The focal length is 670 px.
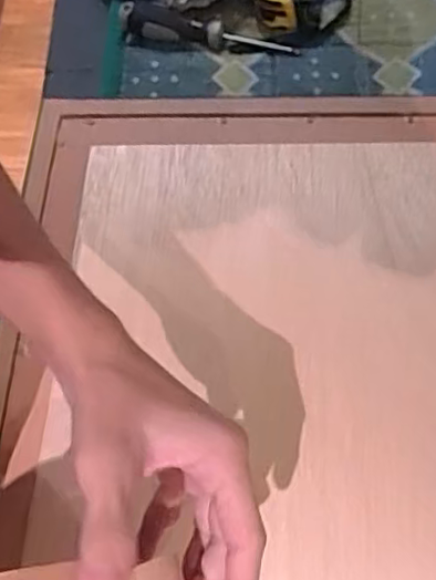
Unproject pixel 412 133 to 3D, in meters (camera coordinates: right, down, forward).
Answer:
(0.172, -0.138, 0.581)

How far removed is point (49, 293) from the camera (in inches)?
12.31

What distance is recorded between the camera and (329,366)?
1.643ft

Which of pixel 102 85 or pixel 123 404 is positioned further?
pixel 102 85

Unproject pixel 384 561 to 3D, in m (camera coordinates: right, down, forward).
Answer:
(0.112, 0.183, 0.440)

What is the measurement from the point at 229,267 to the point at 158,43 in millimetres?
249

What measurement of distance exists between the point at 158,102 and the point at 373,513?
39.9 centimetres

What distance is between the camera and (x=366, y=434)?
479mm

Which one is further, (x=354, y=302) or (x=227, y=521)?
(x=354, y=302)

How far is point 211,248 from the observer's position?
0.55 metres

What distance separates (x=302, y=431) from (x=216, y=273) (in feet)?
0.48

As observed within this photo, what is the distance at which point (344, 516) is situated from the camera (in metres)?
0.46

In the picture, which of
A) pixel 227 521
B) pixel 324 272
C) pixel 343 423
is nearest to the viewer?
pixel 227 521

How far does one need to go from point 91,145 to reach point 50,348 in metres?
0.35

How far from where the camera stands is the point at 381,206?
0.54 metres

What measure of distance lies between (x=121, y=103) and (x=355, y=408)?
345 millimetres

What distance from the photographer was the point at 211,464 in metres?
0.29

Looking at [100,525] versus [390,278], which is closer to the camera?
[100,525]

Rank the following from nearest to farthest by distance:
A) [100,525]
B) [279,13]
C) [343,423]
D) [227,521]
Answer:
[100,525] → [227,521] → [343,423] → [279,13]

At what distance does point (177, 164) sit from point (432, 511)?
34.9 cm

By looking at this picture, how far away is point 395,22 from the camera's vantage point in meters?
0.64

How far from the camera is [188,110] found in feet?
2.02

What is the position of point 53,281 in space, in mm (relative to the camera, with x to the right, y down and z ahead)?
(-74, -4, 316)
